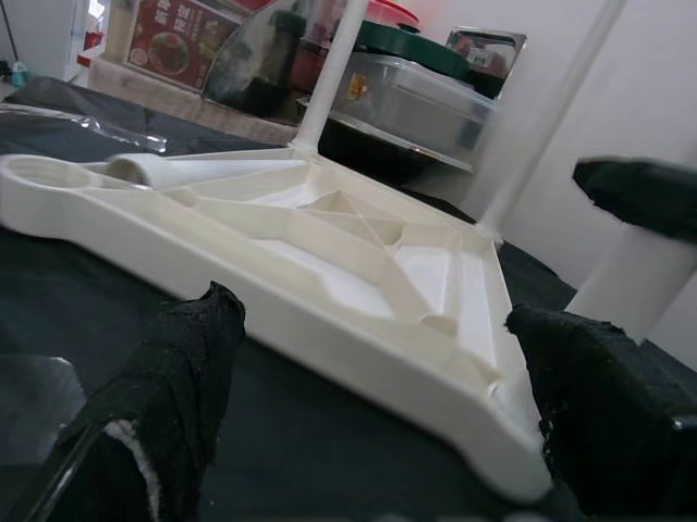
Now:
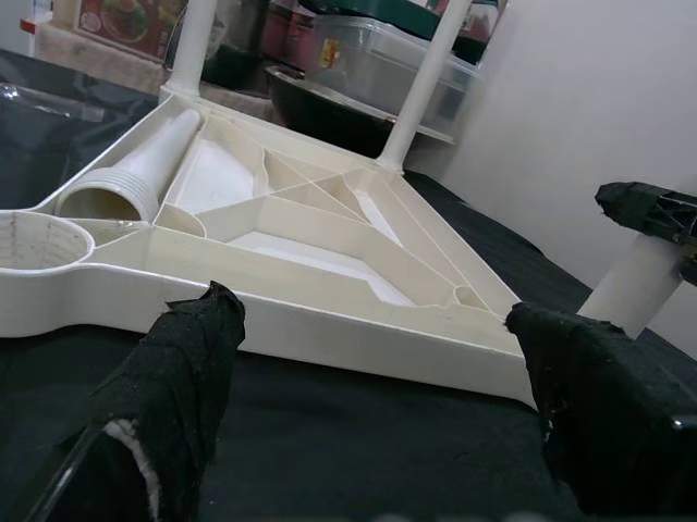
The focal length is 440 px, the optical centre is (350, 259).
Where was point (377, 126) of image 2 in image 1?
[400, 154]
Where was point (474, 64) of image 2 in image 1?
[492, 98]
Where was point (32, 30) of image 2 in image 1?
[87, 64]
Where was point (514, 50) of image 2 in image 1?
[530, 86]
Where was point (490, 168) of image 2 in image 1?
[507, 195]
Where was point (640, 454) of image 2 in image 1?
on the gripper
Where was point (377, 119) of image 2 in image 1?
[401, 148]
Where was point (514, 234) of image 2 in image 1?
[530, 258]
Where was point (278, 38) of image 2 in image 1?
[306, 71]
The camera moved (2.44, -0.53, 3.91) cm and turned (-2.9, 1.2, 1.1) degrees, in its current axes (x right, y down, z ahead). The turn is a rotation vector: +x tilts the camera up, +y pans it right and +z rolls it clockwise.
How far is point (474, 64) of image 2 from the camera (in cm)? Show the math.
Match in image 1: (492, 98)
Lens distortion: small
Without the rotation = (492, 98) rotated by (2.9, -1.2, -1.1) degrees = (481, 71)
Disparity in x = 481 - 474 = 7 px, too small to triangulate
Depth by eye ≈ 77.2 cm
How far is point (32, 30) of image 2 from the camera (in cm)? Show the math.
Match in image 1: (87, 64)
Lens distortion: small
Without the rotation = (87, 64) rotated by (2.9, -1.2, -1.1) degrees = (64, 39)
Disparity in x = 64 - 32 = 32 px
Pixels from centre = 64 - 350 = -286 px
Depth = (focal length · move right - pixels from centre · move ahead) / disparity = (440 · 2.44 - (-286) · 3.91) / 32 = (1073.6 - (-1118.26)) / 32 = 2191.86 / 32 = 68.5 cm
